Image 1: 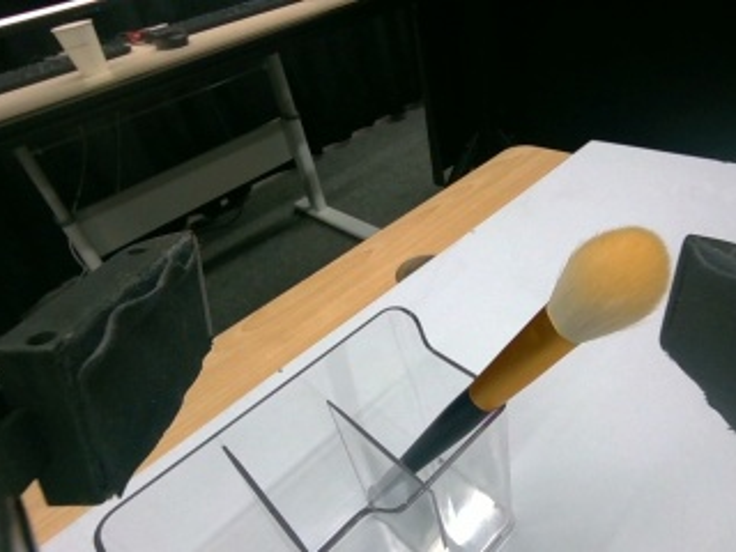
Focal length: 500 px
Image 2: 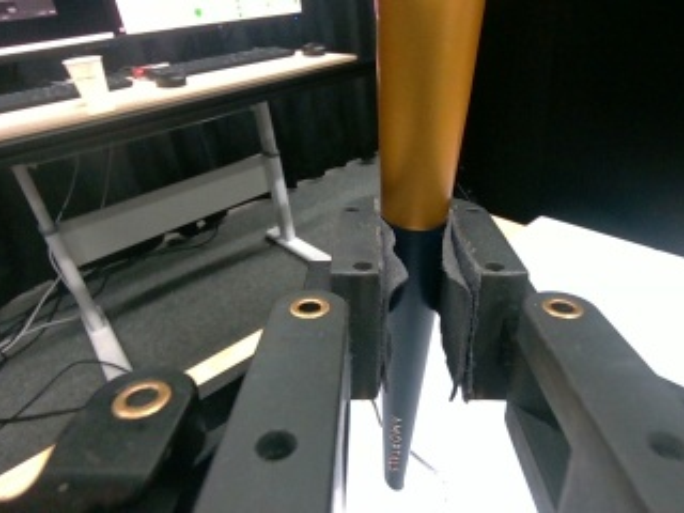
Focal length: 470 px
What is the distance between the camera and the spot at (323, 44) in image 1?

85.9 inches.

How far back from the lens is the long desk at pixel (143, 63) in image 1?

40.2 inches.

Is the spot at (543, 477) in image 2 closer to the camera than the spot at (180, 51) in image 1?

Yes.

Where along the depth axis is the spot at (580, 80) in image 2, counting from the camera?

34.9 inches.

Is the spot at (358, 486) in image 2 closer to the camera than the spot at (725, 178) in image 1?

Yes.

